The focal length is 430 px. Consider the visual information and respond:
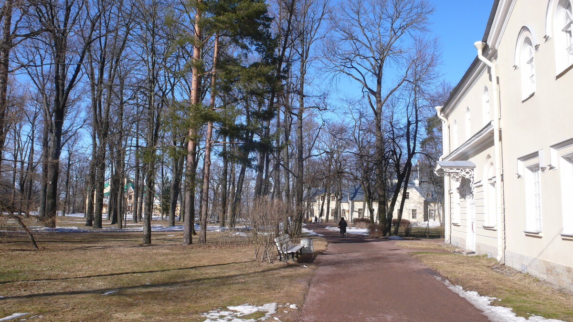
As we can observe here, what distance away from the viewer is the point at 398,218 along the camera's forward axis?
28375mm

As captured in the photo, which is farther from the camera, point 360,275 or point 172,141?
point 172,141

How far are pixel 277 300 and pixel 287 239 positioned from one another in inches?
238

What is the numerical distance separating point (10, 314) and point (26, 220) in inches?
300

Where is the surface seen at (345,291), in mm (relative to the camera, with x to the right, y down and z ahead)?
(1213, 2670, 8703)

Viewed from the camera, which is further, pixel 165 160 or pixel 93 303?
pixel 165 160

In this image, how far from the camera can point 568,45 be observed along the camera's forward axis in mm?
8367

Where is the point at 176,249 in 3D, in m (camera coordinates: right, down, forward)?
(-4.13, 3.33, 16.09)

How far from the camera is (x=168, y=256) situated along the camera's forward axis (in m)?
13.7

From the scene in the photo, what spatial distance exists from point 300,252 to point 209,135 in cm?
660

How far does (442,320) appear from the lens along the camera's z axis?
6473mm

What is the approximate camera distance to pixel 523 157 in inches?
404

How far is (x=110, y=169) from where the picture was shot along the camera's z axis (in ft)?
97.9

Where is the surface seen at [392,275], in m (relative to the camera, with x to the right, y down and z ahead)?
(2.69, 2.93, 10.86)

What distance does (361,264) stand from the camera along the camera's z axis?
42.5 ft

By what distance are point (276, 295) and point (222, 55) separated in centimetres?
1268

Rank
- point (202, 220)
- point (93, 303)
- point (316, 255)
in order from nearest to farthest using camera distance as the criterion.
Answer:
point (93, 303) → point (316, 255) → point (202, 220)

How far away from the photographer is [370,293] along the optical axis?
855 centimetres

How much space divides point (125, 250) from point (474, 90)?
13.7 metres

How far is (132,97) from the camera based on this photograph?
18.1 meters

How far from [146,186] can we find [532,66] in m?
13.6

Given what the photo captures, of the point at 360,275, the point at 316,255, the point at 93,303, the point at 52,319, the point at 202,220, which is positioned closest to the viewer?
the point at 52,319

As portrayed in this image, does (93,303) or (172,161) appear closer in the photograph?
(93,303)
